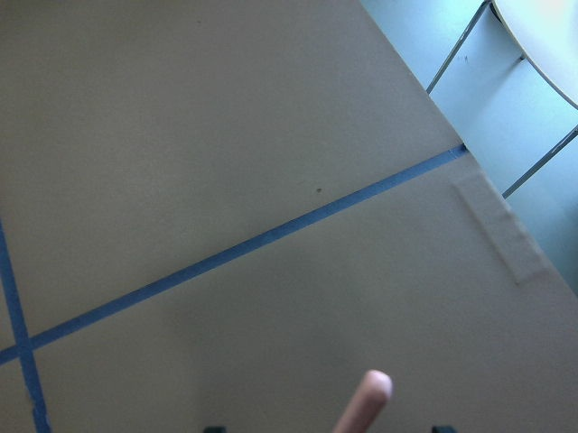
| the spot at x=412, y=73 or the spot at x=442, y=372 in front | The spot at x=442, y=372. |
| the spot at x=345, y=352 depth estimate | 12.3 inches. |
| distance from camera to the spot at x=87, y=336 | 12.3 inches. |
